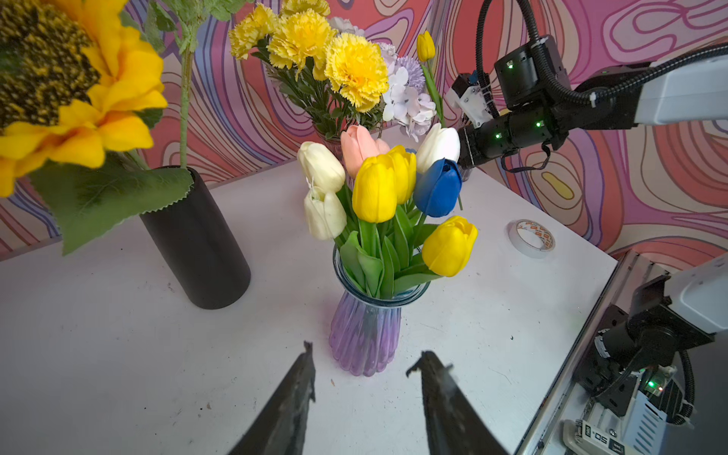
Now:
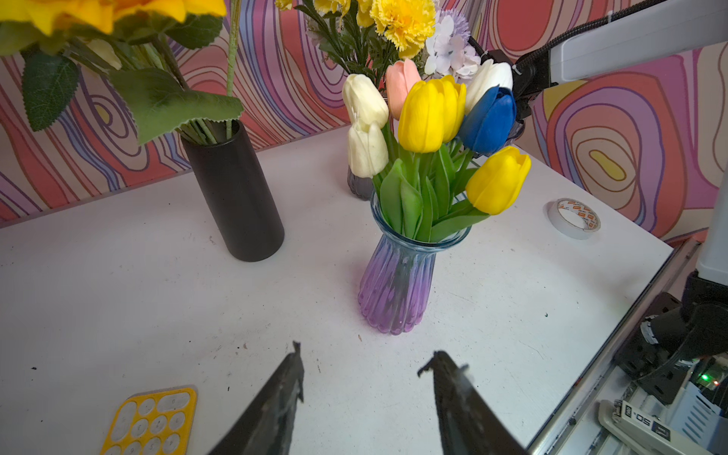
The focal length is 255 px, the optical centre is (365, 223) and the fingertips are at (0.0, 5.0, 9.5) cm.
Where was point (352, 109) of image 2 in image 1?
[307, 176]
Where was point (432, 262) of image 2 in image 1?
[398, 310]
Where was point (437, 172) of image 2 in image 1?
[395, 230]
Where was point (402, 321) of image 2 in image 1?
[374, 361]
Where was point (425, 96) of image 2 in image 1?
[374, 175]
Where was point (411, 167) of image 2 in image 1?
[369, 229]
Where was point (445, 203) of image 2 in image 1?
[405, 257]
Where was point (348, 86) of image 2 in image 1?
[302, 155]
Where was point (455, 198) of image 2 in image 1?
[416, 249]
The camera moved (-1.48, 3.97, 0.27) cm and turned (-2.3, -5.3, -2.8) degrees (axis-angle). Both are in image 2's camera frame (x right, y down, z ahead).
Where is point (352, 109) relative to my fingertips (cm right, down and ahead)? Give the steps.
In image 1: (307, 176)
Lens distortion: small, but non-square pixels can throw off triangulation
Estimated depth ≈ 20.3 cm
Right of the camera ≈ -1.1 cm
Down from the camera ≈ -8.5 cm
Offset = (right, down, depth) − fingertips = (-1.1, -8.5, 20.3) − (0.0, 5.0, 9.5) = (-1.1, -13.5, 10.8) cm
If I closed now, would that point be between the fingertips? no
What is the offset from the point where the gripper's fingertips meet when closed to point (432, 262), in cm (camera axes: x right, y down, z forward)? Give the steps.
In image 1: (398, 310)
Lens distortion: small, but non-square pixels can throw off triangulation
Estimated depth ≈ 28.9 cm
Right of the camera ≈ 7.6 cm
Down from the camera ≈ 4.2 cm
Offset = (right, down, depth) − fingertips = (7.6, 4.2, 28.9) − (0.0, 5.0, 9.5) = (7.6, -0.8, 19.4) cm
If I closed now, would that point be between the fingertips? no
